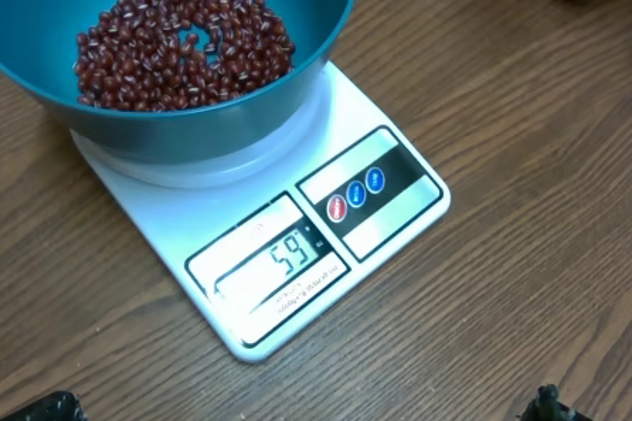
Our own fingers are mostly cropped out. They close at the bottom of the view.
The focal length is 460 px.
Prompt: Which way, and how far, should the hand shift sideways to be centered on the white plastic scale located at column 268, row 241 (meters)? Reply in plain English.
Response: To be in line with the white plastic scale, the fingertips should slide 0.021m left.

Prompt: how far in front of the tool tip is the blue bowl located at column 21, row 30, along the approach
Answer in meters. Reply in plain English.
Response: In the pointing direction, the distance still to close between the jaws and the blue bowl is 0.163m.

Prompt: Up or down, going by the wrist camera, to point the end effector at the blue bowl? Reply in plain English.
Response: In the gripper's camera frame, the direction toward the blue bowl is up.

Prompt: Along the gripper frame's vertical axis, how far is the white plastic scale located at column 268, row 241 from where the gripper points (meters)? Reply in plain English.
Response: For the arm to point straight at the white plastic scale located at column 268, row 241, its up/down shift in the gripper frame is 0.026m down.

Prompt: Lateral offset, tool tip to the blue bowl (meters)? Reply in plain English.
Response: The left/right displacement of the blue bowl relative to the tool tip is 0.132m left.

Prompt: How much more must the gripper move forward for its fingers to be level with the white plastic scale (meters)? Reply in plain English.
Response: The forward distance from the fingertips along the gripper's pointing direction to the white plastic scale is 0.148m.

